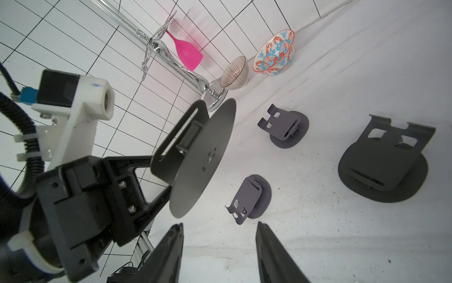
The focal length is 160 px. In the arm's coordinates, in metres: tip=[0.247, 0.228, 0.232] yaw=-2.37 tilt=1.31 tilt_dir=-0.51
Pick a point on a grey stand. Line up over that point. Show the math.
Grey stand: pixel (252, 199)
Where the gripper would land: (341, 265)
Error right in the picture: about -0.108 m
Error up in the picture: about 0.105 m
Picture right, in the arm's axes = (cos(yaw), sin(yaw)) = (cos(-2.37), sin(-2.37)) = (-0.717, -0.697)
Picture up, in the arm's axes = (-sin(yaw), cos(yaw)) = (0.697, -0.717)
Move = error right * picture right + error up * picture up = -0.108 * (-0.717, -0.697) + 0.105 * (0.697, -0.717) = (0.151, 0.000) m
Target = tip + move = (0.247, 0.228) + (0.151, 0.000) = (0.398, 0.228) m
Length of the move = sqrt(0.151^2 + 0.000^2) = 0.151 m
Lined up to begin with (within 0.02 m)? 0.151 >= 0.02, so no
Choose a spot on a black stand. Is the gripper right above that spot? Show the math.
Black stand: pixel (383, 167)
Where the gripper would land: (341, 265)
Error right in the picture: about 0.093 m
Error up in the picture: about 0.085 m
Picture right, in the arm's axes = (cos(yaw), sin(yaw)) = (cos(-2.37), sin(-2.37)) = (-0.717, -0.697)
Picture up, in the arm's axes = (-sin(yaw), cos(yaw)) = (0.697, -0.717)
Move = error right * picture right + error up * picture up = 0.093 * (-0.717, -0.697) + 0.085 * (0.697, -0.717) = (-0.007, -0.126) m
Target = tip + move = (0.247, 0.228) + (-0.007, -0.126) = (0.240, 0.102) m
Length of the move = sqrt((-0.007)^2 + (-0.126)^2) = 0.126 m
Lined up (within 0.02 m)? 0.126 >= 0.02, so no
